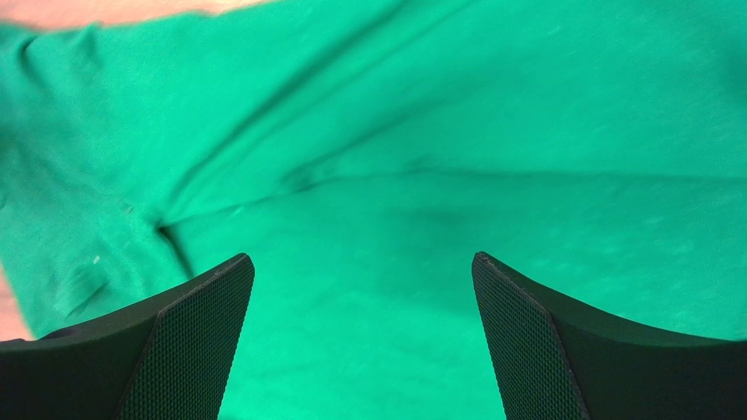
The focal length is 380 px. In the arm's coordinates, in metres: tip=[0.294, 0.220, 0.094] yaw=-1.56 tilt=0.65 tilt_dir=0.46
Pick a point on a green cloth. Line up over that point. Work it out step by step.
Green cloth: at (359, 140)
Where the gripper would land: (410, 209)
Gap right in the picture ≈ -0.031 m
Gap up in the picture ≈ 0.040 m
Picture right, in the arm's axes = (cos(yaw), sin(yaw)) = (cos(-1.56), sin(-1.56)) = (0.011, -1.000)
Picture up, in the arm's axes = (-sin(yaw), cos(yaw)) = (1.000, 0.011)
Move = gap right × picture right + gap up × picture up = -0.031 × (0.011, -1.000) + 0.040 × (1.000, 0.011) = (0.040, 0.031) m
New position = tip + move = (0.294, 0.220) + (0.040, 0.031) = (0.334, 0.251) m
Distance to move = √(0.040² + 0.031²) = 0.051 m
Already lined up (within 0.02 m)? 0.051 ≥ 0.02, so no
